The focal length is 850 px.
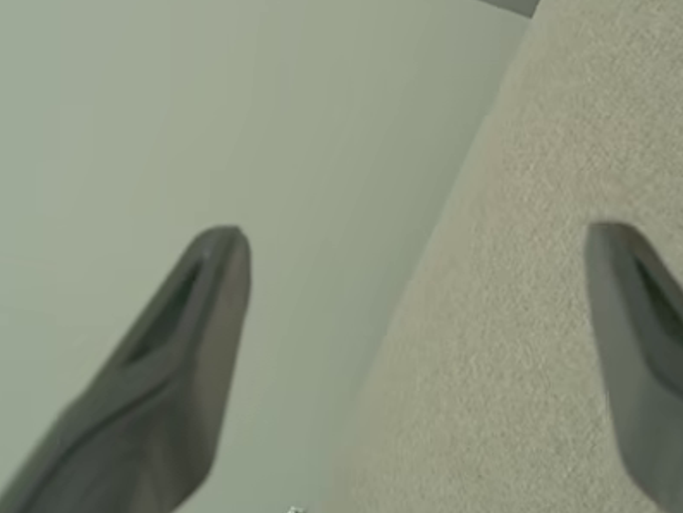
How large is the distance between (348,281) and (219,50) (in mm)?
301

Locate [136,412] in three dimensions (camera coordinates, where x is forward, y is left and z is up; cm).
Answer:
(8.5, 2.0, -1.5)

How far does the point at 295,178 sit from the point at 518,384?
0.558 m

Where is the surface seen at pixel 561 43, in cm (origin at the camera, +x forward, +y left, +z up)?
(40.4, -10.8, 10.4)

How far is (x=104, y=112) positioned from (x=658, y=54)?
636 millimetres

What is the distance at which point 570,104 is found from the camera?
36.7 cm

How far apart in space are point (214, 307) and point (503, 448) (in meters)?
0.278

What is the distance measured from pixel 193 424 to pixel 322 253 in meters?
0.848

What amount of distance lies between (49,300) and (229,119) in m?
0.308

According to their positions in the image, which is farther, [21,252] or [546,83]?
[21,252]

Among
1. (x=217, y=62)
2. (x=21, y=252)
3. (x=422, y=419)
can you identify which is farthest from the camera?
(x=21, y=252)

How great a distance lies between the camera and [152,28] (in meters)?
0.784

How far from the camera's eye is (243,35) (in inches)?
31.07

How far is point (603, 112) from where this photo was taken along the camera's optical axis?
334 millimetres

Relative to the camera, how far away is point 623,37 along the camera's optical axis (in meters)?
0.336

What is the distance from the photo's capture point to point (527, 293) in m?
0.362

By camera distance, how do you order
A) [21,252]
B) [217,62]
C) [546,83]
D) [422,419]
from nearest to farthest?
1. [546,83]
2. [422,419]
3. [217,62]
4. [21,252]

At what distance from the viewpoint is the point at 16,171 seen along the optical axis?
870 millimetres

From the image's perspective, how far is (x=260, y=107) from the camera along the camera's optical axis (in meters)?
0.833

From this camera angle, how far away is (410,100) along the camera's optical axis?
83.0 centimetres

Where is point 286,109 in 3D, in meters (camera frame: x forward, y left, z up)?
(0.835, 0.053, 0.146)

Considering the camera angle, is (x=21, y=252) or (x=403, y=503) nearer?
(x=403, y=503)
